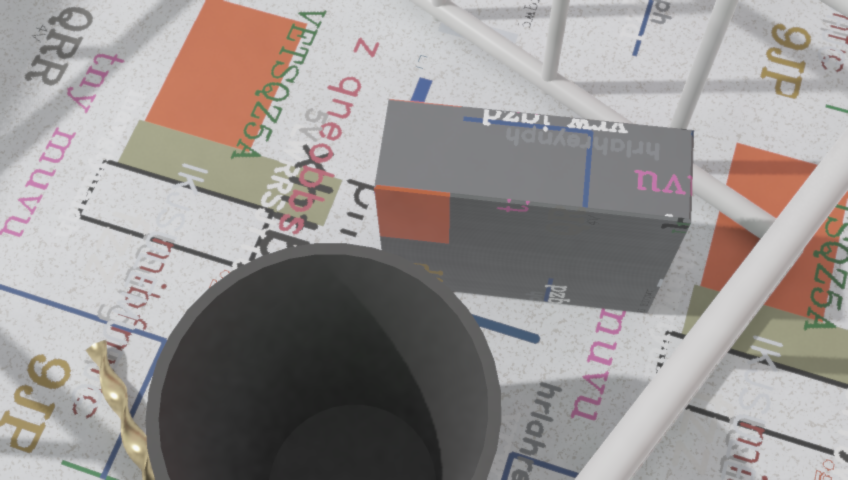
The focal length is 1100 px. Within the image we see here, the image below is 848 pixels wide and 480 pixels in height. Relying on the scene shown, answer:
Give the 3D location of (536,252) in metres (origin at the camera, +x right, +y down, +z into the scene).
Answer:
(0.033, 0.004, 0.323)

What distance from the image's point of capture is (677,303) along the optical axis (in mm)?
357

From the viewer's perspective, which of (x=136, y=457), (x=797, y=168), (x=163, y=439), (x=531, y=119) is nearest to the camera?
(x=163, y=439)

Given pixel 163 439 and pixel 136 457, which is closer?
pixel 163 439

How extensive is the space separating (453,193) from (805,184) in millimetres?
94

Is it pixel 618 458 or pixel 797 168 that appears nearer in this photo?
pixel 618 458

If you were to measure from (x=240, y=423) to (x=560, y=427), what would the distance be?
0.330 feet

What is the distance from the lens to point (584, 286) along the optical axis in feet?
1.120

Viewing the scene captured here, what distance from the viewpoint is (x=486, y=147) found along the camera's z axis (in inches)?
11.88

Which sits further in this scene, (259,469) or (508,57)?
(508,57)

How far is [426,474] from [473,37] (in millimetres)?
155

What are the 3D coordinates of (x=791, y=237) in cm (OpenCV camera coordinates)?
(7.7, -0.1, 23.3)

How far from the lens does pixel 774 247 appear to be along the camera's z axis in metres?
0.232

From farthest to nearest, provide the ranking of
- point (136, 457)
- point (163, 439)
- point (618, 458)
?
point (136, 457) > point (163, 439) > point (618, 458)

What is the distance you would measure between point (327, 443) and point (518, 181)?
0.103 m

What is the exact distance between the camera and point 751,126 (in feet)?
1.259

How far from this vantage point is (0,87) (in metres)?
0.395

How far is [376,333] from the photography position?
0.297 meters

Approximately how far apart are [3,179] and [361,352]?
0.154 metres

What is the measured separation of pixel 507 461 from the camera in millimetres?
337

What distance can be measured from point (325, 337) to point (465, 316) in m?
0.057

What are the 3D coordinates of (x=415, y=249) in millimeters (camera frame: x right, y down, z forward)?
(-3, 3, 332)

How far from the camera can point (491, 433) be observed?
0.246m
